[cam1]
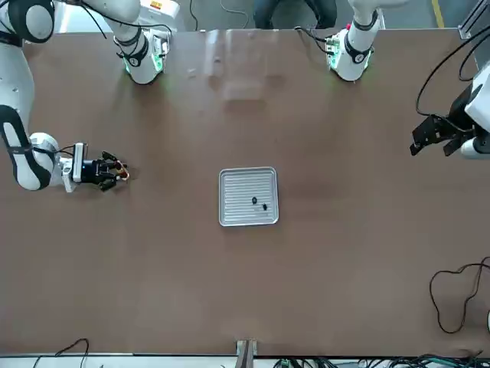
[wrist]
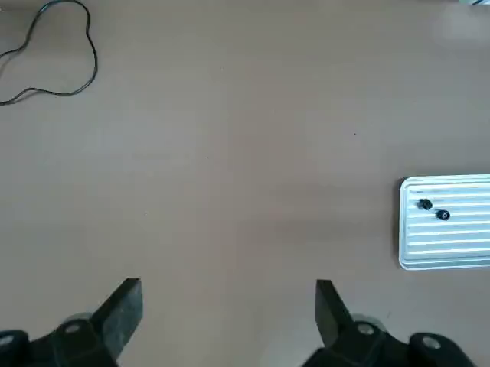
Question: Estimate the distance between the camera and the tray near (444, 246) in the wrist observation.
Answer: approximately 0.632 m

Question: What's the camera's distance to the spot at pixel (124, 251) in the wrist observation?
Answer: approximately 0.599 m

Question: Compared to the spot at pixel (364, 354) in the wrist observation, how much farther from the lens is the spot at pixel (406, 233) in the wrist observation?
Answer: approximately 0.540 m

